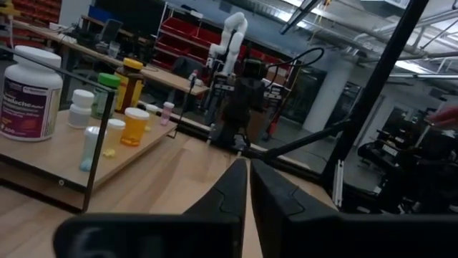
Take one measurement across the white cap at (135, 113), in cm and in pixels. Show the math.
Physical size ~ 4.5 cm
Endpoints: (125, 110), (149, 118)
Apparent size = sqrt((149 - 125)**2 + (118 - 110)**2) = 25 px
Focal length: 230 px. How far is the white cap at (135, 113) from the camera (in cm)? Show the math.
Distance from the camera = focal length * physical size / apparent size = 230 * 4.5 / 25 = 41.4 cm
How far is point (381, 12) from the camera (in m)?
3.758
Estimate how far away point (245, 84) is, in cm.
55.9
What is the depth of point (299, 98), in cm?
490.5
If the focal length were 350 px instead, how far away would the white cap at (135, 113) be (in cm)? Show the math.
Distance from the camera = focal length * physical size / apparent size = 350 * 4.5 / 25 = 63.0 cm
